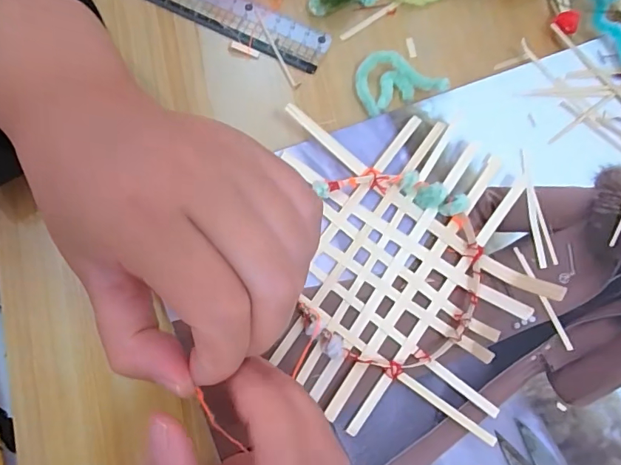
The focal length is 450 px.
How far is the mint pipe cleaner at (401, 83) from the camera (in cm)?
26.3
